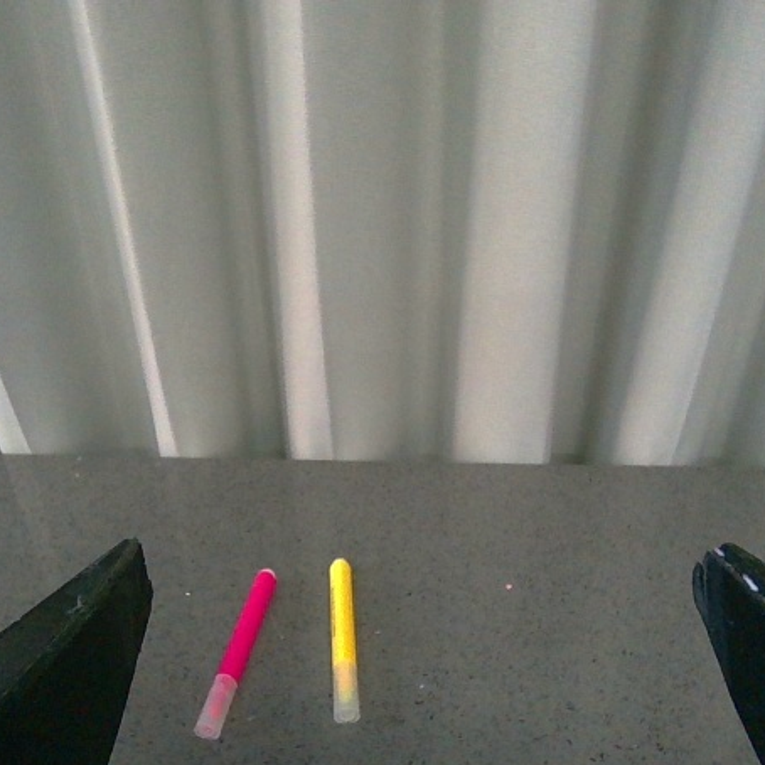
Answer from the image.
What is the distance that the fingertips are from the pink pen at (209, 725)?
35.5 centimetres

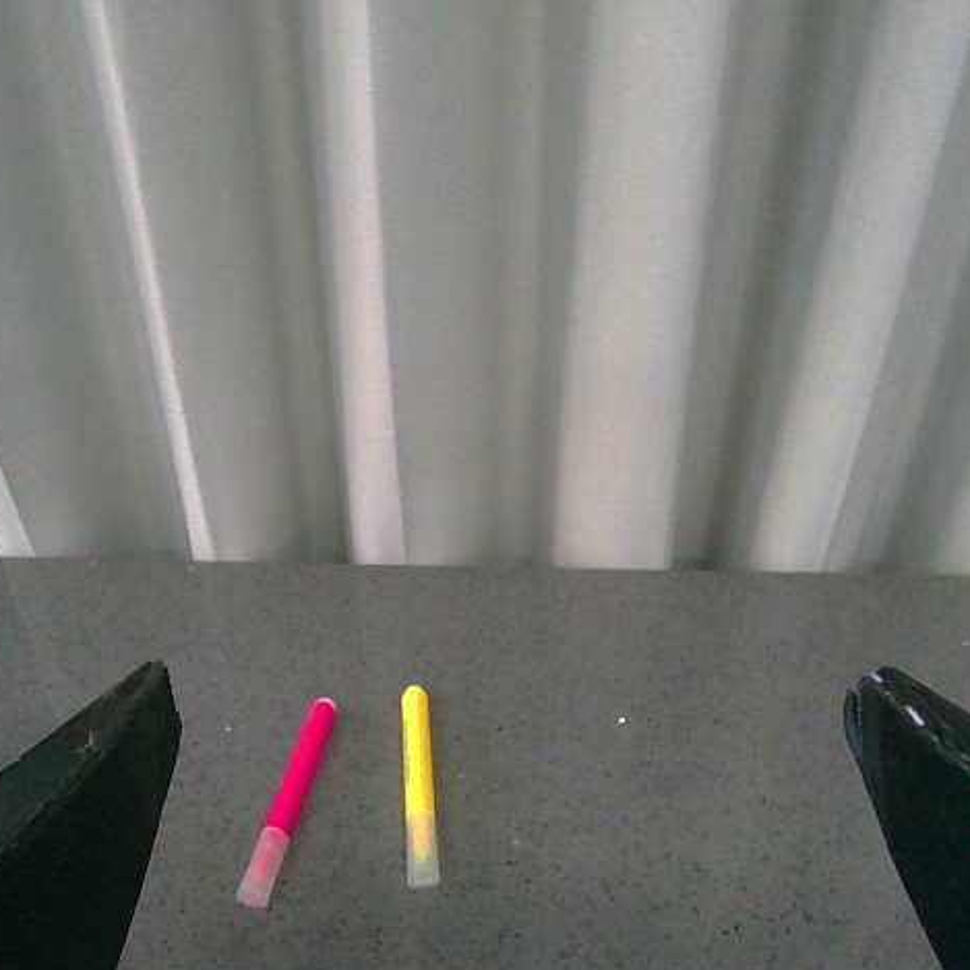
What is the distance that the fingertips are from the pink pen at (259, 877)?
34.9 centimetres

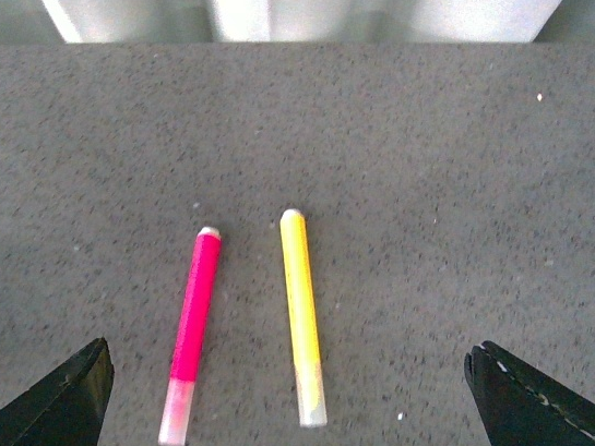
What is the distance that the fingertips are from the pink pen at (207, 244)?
18.6 centimetres

